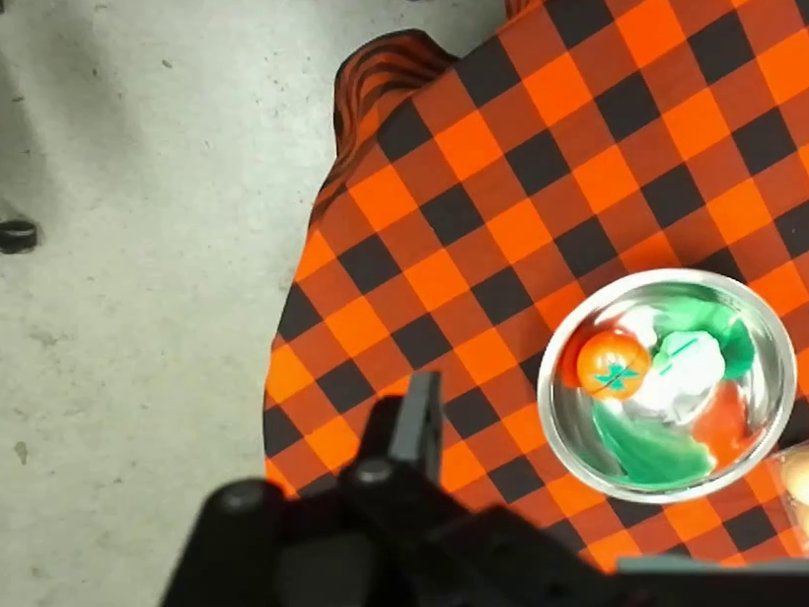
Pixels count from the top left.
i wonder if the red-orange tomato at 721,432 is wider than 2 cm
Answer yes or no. Yes.
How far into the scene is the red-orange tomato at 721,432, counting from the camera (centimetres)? That's 61 cm.
